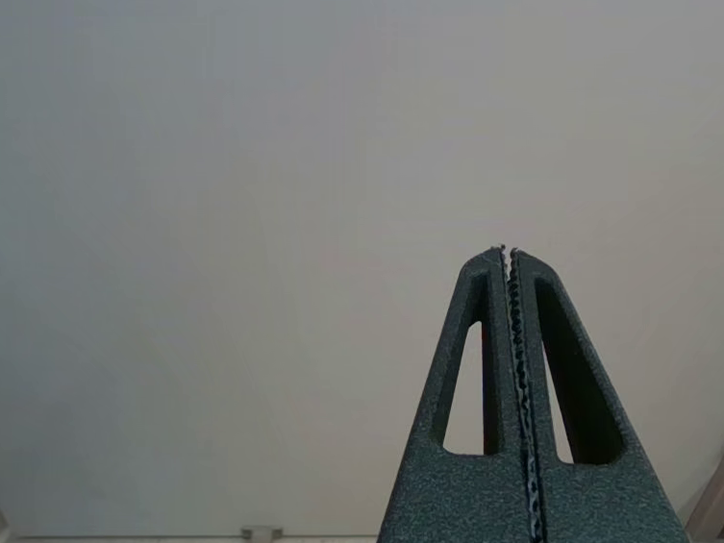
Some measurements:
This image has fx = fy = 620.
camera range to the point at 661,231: 0.54 metres
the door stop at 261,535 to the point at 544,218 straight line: 0.57 metres
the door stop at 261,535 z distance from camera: 0.82 metres
